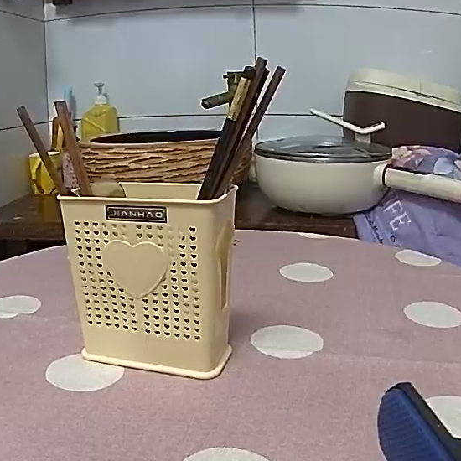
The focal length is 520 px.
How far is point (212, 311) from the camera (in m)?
0.42
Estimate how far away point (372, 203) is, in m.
0.94
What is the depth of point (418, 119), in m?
1.04
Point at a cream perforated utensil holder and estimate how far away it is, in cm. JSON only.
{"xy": [148, 254], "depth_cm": 41.9}
